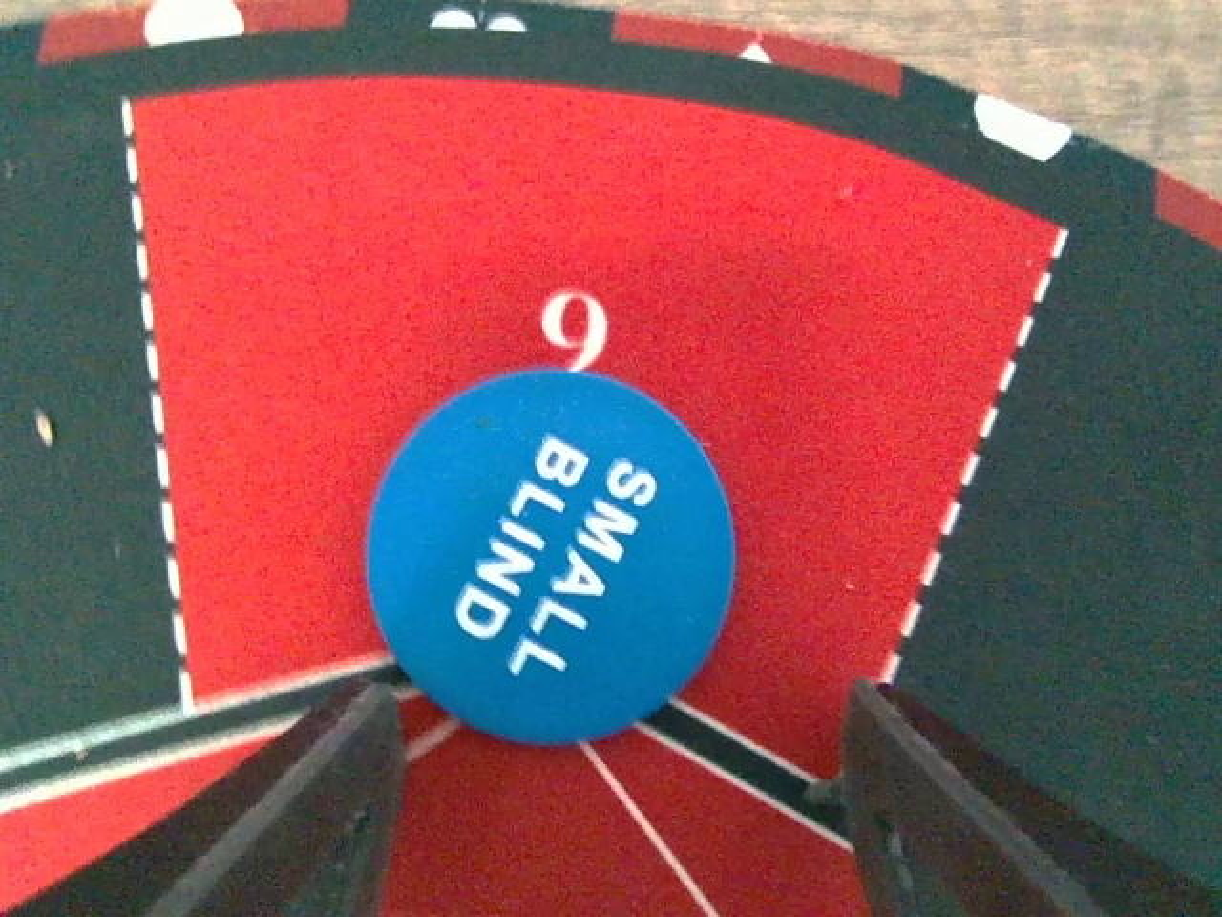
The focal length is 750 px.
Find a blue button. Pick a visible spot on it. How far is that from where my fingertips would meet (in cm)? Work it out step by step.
Where the fingertips would meet: at (619, 727), depth ~ 9.5 cm
Blue button: at (548, 558), depth ~ 9.8 cm
Ahead = object depth - fingertip depth = 9.8 - 9.5 = 0.3 cm
Right of the fingertips ~ -0.9 cm
Down from the fingertips ~ -2.1 cm
Total distance = sqrt(ahead**2 + right**2 + down**2) = sqrt(0.3**2 + (-0.9)**2 + (-2.1)**2) = 2.3 cm
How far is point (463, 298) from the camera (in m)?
0.11
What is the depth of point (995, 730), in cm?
10.0
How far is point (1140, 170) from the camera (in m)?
0.11
